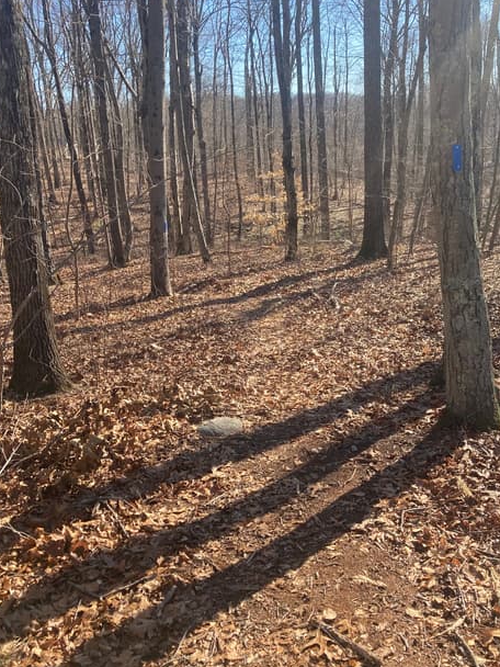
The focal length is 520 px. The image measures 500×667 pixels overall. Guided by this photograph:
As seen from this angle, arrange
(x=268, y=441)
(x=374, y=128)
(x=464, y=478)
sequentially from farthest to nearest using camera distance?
(x=374, y=128)
(x=268, y=441)
(x=464, y=478)

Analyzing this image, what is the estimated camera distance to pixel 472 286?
431cm

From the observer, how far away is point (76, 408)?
550 centimetres

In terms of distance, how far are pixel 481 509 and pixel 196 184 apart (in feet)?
61.1

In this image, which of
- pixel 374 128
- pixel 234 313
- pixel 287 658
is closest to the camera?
pixel 287 658

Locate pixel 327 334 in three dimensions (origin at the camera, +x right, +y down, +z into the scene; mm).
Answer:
(1188, 12, 7967)

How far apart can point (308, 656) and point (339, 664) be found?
0.17m

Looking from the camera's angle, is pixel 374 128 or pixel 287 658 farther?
pixel 374 128

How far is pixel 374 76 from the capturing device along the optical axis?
12.2 metres

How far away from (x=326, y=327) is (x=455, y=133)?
449 centimetres

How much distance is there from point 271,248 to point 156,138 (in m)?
8.16

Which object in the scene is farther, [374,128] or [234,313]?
[374,128]

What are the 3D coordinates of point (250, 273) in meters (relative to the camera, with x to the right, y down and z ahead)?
(0.01, -1.48, 13.00)

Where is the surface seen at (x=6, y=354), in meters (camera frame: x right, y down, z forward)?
(-3.43, 0.30, 7.31)

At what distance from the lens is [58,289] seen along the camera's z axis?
40.6 ft

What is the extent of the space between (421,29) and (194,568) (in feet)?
44.7

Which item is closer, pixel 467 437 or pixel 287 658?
pixel 287 658

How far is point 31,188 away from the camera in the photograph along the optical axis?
5546mm

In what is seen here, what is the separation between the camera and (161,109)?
1003 cm

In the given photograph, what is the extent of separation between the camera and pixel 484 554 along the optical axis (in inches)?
130

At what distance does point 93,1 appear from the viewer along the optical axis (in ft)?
41.9

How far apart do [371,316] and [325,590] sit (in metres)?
5.93

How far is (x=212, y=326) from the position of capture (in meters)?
8.73
